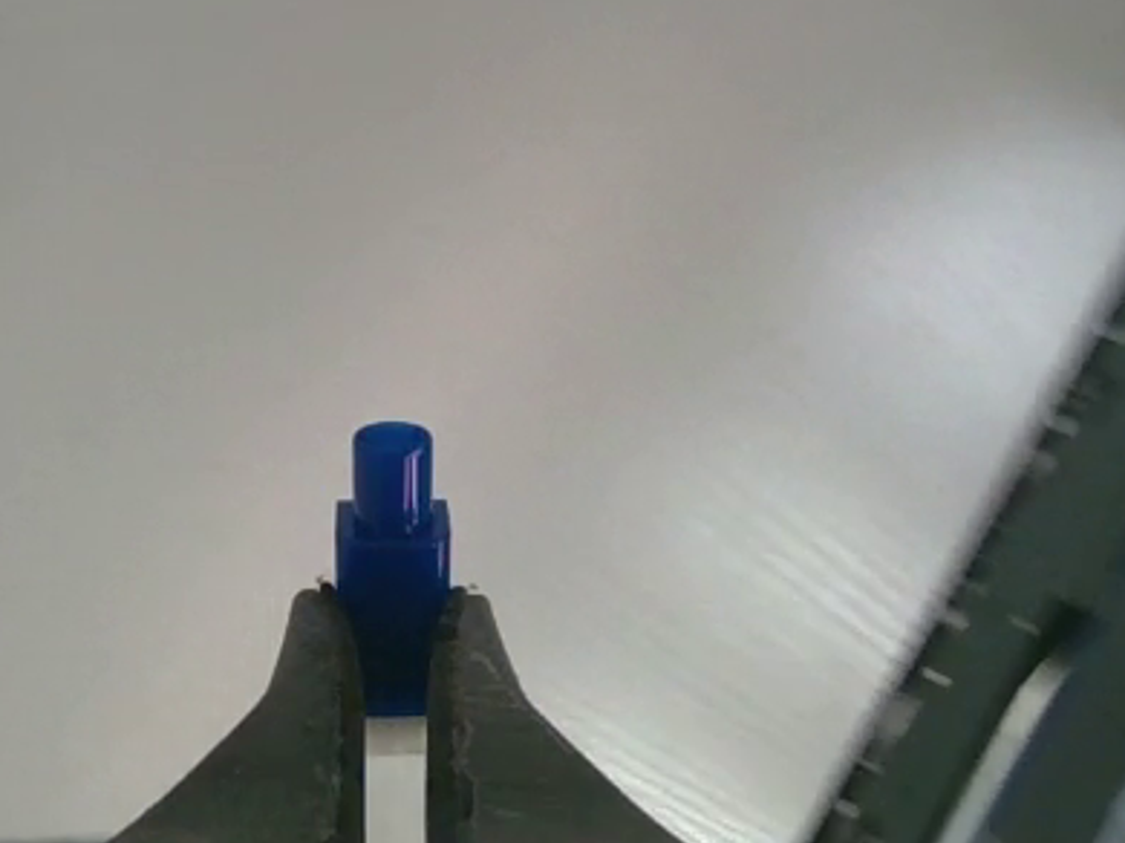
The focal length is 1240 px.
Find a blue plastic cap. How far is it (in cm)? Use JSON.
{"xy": [390, 521], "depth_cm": 13.5}
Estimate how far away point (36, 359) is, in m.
0.221
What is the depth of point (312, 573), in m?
0.255
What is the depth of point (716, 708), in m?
0.316
